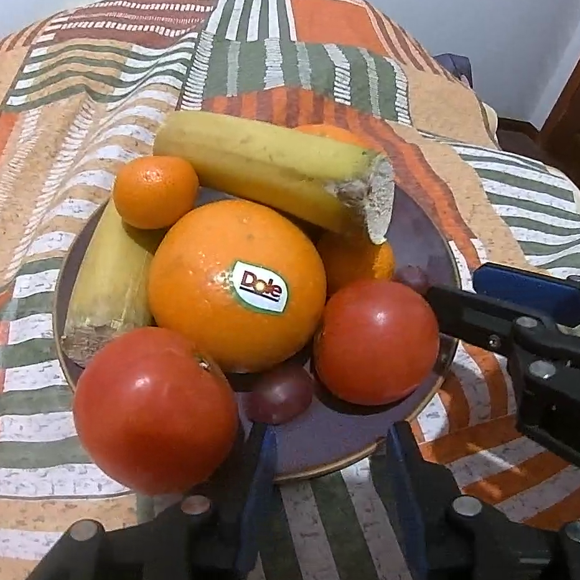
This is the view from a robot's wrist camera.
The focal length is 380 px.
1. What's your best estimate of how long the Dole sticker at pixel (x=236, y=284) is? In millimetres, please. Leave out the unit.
20
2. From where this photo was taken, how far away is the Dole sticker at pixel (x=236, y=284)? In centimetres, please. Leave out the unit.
11.4
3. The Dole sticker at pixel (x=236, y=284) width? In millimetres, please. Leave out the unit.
14
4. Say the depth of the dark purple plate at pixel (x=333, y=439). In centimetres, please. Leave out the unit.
13.6
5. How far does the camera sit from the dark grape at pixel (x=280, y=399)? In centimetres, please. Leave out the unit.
13.7
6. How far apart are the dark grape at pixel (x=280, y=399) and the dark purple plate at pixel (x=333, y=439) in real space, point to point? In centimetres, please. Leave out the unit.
2.4
